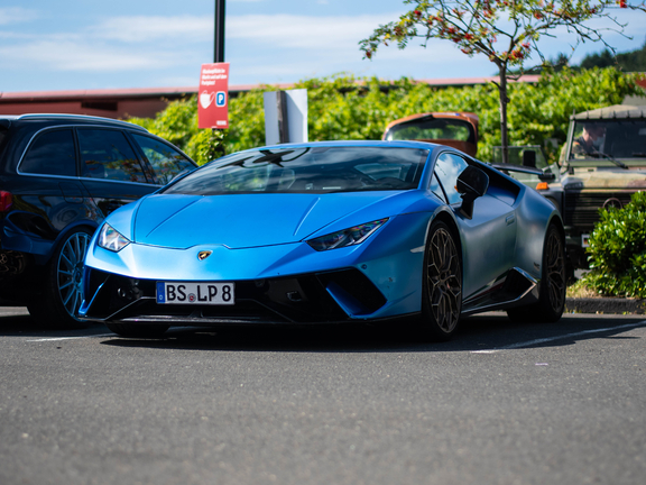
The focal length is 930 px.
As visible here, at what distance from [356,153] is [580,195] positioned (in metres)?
5.15

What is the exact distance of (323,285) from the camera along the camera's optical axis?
4797 millimetres

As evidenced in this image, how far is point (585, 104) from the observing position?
20760 mm

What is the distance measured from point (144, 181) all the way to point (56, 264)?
4.51 feet

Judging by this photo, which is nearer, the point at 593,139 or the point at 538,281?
the point at 538,281

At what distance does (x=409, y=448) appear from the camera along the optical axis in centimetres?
286

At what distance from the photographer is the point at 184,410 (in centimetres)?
343

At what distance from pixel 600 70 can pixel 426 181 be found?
17.3 m

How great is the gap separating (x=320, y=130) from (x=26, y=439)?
61.2ft

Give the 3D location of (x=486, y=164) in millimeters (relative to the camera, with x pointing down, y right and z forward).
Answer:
(-595, 1245, 7122)

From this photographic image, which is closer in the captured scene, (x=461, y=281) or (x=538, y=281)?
(x=461, y=281)

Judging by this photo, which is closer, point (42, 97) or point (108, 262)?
point (108, 262)

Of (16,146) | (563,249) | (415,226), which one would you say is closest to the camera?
(415,226)

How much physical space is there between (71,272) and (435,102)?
1569cm

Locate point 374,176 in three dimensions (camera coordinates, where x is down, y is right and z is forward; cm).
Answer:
(-40, 31, 571)

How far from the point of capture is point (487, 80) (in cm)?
2467

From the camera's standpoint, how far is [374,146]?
619 centimetres

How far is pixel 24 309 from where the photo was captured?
8427mm

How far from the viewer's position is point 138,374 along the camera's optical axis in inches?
168

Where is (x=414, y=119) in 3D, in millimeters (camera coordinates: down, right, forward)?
(-2098, 1562, 15930)

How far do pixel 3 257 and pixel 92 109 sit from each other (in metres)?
25.2

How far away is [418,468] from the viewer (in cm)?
265

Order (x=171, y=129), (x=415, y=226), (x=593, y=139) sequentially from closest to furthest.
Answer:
(x=415, y=226), (x=593, y=139), (x=171, y=129)
